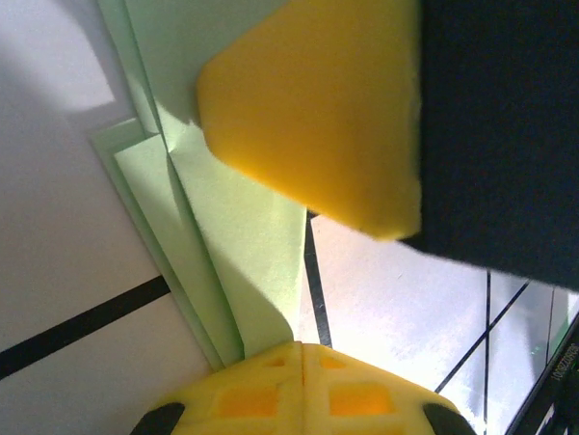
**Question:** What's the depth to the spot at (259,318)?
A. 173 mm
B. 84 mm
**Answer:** B. 84 mm

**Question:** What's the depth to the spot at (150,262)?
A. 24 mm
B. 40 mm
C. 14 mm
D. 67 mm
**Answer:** D. 67 mm

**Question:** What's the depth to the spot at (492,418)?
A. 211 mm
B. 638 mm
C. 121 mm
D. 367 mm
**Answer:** A. 211 mm

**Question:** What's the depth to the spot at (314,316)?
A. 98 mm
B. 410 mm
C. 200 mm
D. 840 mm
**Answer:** A. 98 mm

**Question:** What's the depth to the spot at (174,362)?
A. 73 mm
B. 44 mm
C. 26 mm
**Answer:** A. 73 mm

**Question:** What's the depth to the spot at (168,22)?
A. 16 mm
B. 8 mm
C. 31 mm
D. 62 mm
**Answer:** D. 62 mm

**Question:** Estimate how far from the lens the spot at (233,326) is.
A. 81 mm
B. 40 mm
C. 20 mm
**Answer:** A. 81 mm

